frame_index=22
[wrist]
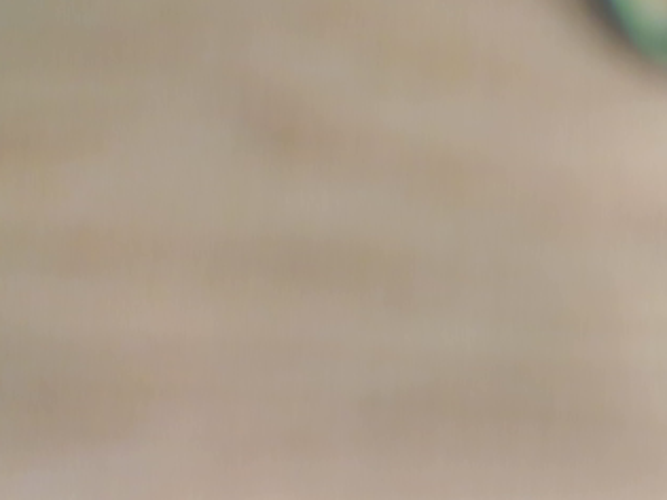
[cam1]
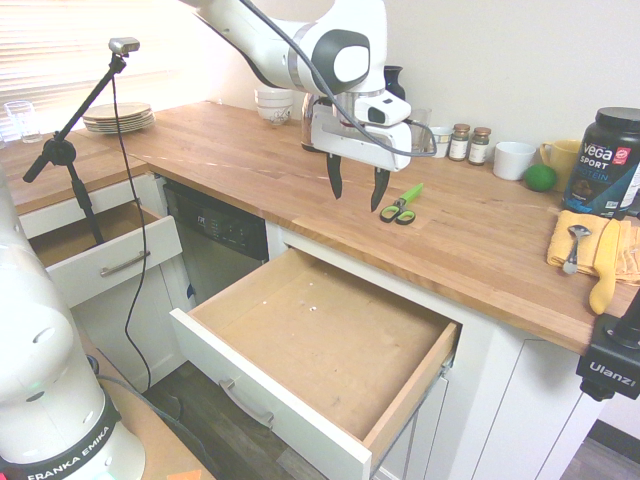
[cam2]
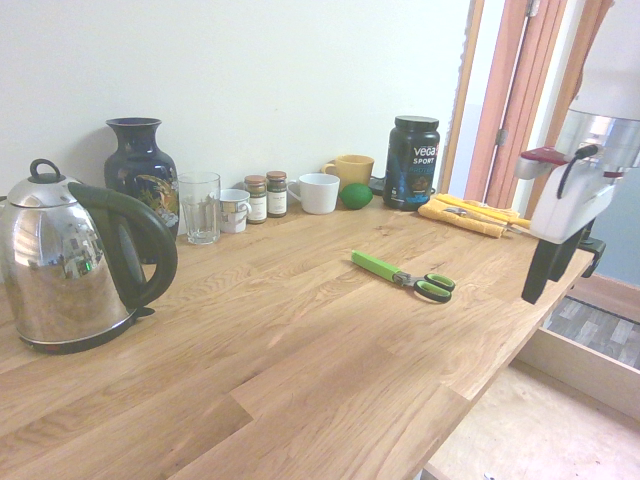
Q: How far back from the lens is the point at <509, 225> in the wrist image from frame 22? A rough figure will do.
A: 235 mm
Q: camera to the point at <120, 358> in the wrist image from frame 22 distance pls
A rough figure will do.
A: 241 mm
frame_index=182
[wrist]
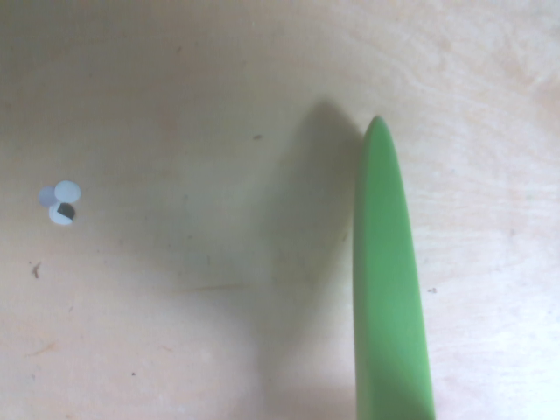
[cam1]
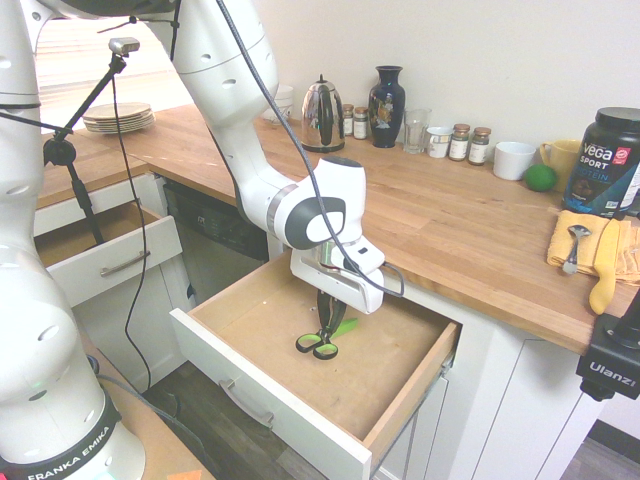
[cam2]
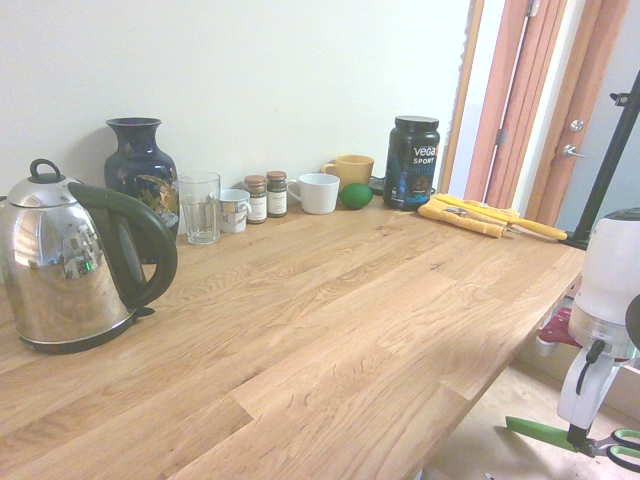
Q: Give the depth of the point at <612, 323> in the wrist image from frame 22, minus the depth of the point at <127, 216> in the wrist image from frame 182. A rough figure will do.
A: 40 mm
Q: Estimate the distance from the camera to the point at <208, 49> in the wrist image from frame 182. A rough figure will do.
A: 189 mm
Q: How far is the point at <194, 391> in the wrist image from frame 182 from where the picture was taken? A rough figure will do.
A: 196 mm
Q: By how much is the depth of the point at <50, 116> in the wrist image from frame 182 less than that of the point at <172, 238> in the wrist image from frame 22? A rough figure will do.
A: 53 mm
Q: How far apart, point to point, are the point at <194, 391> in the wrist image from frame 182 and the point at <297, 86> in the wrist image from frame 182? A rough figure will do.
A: 117 mm
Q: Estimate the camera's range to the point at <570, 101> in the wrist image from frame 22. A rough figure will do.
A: 236 mm
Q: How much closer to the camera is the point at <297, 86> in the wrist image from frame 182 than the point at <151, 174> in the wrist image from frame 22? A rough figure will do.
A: 54 mm
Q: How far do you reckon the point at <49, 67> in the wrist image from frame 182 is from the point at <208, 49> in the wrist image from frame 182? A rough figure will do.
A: 56 mm
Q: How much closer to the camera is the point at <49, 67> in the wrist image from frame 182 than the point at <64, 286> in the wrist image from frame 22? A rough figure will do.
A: 55 mm
